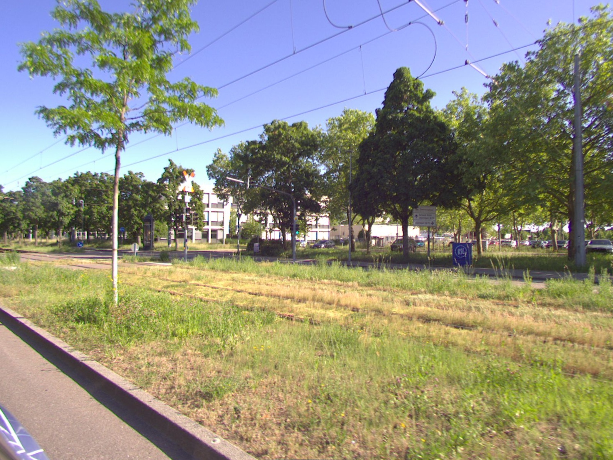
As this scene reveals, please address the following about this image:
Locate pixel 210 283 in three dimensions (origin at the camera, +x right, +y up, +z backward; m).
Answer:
(-2.74, -1.48, -10.94)

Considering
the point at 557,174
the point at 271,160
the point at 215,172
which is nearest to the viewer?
the point at 557,174

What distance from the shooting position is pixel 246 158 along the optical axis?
36.6 meters

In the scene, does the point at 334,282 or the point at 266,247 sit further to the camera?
the point at 266,247

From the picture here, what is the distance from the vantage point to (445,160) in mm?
26215

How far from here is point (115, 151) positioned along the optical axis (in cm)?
651

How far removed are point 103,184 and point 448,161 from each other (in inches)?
2469

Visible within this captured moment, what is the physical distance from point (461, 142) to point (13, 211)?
6211 cm

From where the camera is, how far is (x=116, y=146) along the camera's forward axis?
6545 millimetres

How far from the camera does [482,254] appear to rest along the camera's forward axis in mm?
29667

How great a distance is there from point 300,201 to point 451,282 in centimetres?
2813

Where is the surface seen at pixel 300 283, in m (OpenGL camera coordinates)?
(-0.18, -1.59, -11.68)

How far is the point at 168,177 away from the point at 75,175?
39.1 m

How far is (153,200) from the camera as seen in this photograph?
165 feet

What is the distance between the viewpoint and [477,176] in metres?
25.9

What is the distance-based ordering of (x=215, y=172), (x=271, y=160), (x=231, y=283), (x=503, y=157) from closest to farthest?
(x=231, y=283) → (x=503, y=157) → (x=271, y=160) → (x=215, y=172)

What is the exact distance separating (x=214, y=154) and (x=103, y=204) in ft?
125

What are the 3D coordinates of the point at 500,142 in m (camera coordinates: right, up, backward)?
(11.45, 5.00, -22.54)

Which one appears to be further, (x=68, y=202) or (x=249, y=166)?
(x=68, y=202)

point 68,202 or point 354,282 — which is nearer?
point 354,282

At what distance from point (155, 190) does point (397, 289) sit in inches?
1814

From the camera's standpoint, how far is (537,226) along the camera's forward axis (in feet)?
239

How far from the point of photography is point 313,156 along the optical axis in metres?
43.5
